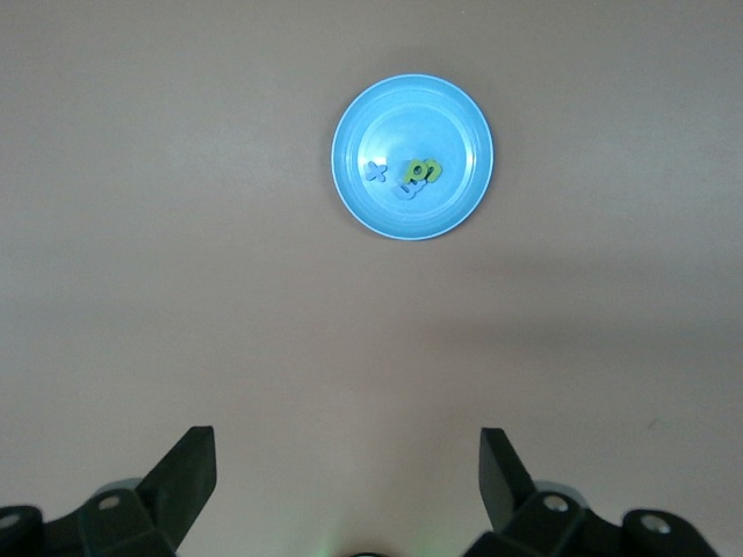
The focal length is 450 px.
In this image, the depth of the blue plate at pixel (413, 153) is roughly 22.5 inches.
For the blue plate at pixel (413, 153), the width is 7.8 inches.
